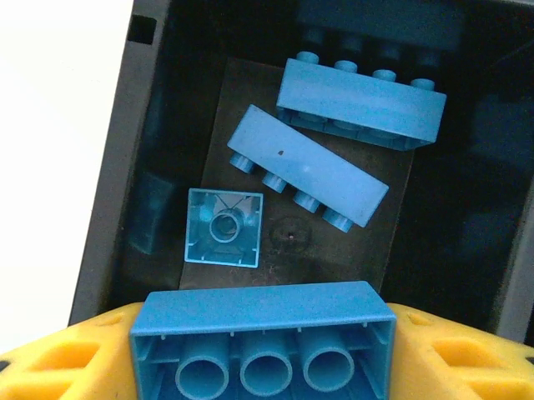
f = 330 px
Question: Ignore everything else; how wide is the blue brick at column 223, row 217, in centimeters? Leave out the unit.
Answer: 3.1

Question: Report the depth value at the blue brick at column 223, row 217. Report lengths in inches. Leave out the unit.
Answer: 5.6

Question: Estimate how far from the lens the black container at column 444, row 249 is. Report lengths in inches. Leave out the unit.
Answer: 4.5

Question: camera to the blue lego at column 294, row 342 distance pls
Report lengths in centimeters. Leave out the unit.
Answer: 8.8

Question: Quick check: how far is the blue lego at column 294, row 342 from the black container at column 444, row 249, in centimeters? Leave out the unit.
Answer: 6.5

